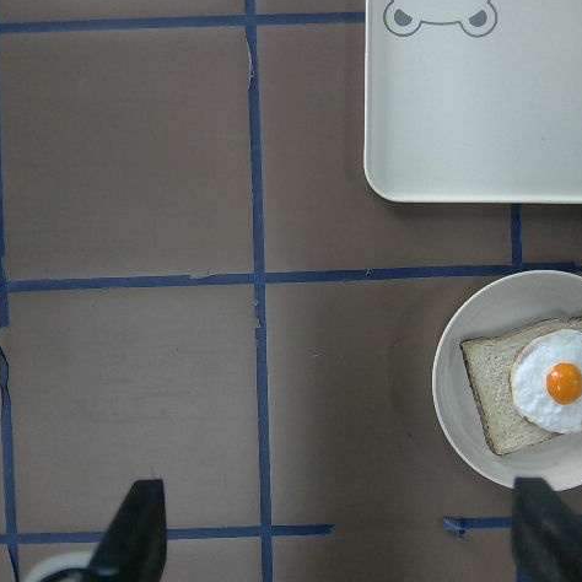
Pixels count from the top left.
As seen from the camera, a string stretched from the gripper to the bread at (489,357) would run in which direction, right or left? right
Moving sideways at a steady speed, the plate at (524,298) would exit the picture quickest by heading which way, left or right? right
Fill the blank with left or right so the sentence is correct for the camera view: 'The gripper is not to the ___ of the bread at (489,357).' right
